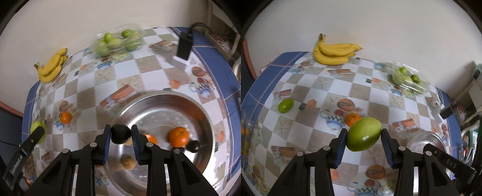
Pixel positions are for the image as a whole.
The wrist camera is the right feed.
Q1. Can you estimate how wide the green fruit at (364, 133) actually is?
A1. 0.035 meters

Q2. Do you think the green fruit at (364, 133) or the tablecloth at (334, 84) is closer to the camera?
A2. The green fruit

